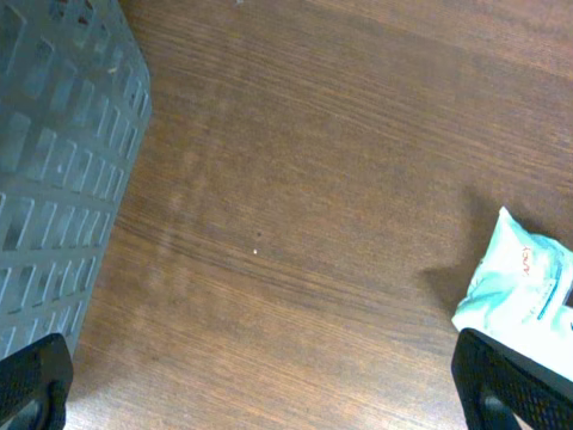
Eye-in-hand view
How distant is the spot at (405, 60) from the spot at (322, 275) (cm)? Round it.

22

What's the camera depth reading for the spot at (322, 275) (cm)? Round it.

35

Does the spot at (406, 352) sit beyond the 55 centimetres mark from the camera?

No.

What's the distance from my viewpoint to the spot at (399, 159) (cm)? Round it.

36

